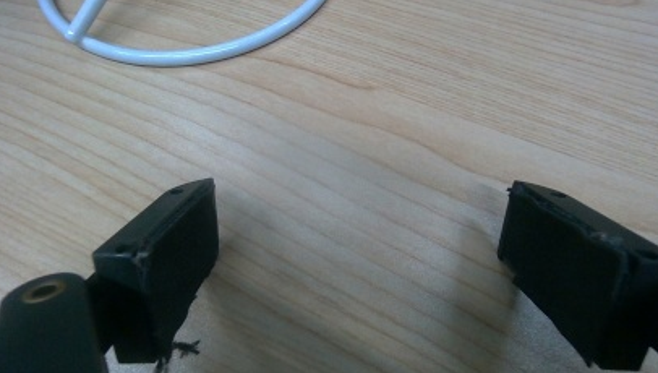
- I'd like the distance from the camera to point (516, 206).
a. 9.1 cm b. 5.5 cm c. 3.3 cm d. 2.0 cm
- a. 9.1 cm
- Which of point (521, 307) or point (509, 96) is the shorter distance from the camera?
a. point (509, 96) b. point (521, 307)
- b. point (521, 307)
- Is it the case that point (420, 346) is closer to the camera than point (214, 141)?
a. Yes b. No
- a. Yes
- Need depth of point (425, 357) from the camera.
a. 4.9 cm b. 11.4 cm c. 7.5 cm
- b. 11.4 cm
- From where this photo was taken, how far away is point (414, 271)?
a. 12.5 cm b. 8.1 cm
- a. 12.5 cm
